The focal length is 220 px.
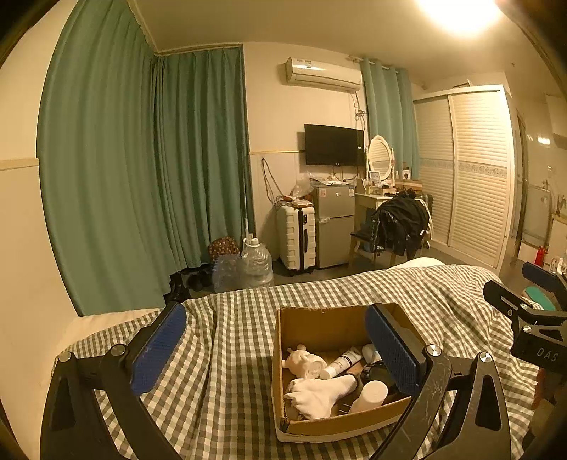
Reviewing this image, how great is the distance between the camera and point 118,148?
97.3cm

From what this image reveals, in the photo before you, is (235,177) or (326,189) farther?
(235,177)

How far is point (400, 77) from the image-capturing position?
1.941 metres

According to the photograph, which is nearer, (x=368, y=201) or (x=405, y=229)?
(x=405, y=229)

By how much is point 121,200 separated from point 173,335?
4.263 ft

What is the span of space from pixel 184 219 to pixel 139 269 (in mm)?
964

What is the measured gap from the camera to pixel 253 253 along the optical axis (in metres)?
1.630

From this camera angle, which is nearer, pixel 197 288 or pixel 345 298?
pixel 345 298

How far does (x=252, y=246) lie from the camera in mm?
1655

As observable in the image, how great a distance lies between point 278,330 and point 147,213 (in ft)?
5.320

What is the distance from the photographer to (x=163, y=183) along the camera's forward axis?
6.031ft

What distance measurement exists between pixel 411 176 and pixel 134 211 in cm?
307.0

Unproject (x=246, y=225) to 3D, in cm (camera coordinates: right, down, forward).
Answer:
(-29.4, -16.9, 223.1)

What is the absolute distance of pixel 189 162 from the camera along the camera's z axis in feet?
6.386

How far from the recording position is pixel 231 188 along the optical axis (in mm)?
2133

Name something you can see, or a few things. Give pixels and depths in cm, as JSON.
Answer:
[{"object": "cardboard box", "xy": [321, 320], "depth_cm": 32.7}]

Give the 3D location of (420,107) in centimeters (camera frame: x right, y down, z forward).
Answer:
(194.8, -181.5, 201.7)

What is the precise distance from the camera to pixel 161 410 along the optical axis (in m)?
0.192
